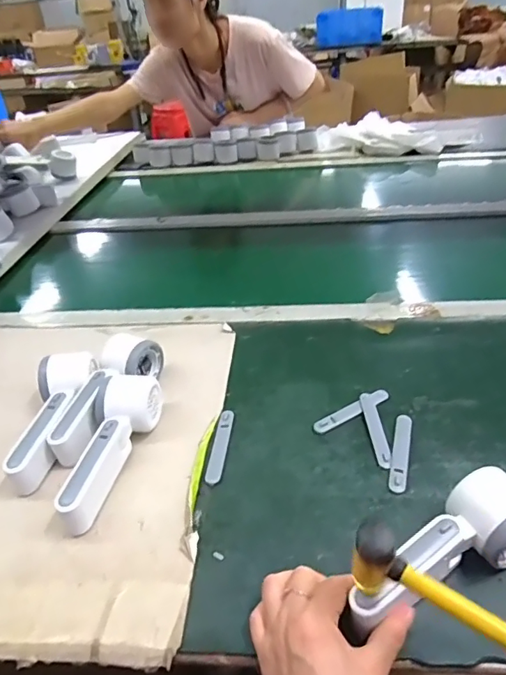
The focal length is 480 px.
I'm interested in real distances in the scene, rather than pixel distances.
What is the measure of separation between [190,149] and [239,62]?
35.3cm

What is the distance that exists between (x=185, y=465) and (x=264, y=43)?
133.0 cm

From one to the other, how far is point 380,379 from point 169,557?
298mm

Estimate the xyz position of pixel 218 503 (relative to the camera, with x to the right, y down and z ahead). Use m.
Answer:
(-0.032, 0.151, 0.443)

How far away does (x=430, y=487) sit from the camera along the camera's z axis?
0.440 meters

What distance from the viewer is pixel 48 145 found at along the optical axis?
128.8 cm

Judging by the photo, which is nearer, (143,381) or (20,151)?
(143,381)

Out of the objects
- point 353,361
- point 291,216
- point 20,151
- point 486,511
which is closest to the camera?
point 486,511

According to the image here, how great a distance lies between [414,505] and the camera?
16.83 inches

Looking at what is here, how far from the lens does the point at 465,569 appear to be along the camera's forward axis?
0.374 m

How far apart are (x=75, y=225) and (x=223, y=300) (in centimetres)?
68.4

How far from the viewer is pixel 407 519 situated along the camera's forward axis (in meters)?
0.417

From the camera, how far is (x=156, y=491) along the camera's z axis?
0.454 meters

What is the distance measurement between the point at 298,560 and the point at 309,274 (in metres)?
1.267

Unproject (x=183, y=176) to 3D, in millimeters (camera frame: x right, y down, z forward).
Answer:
(-196, -452, 1357)

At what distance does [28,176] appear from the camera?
3.532ft

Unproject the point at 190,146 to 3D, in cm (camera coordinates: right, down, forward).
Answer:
(-16.6, -50.5, 127.9)

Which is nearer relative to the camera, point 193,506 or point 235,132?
point 193,506

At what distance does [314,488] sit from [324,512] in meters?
0.026

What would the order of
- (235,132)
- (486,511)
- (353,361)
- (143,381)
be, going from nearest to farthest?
(486,511) → (143,381) → (353,361) → (235,132)

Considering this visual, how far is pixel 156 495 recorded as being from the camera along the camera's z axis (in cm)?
45.1

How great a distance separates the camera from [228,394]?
55.7 cm

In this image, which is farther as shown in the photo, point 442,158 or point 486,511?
point 442,158
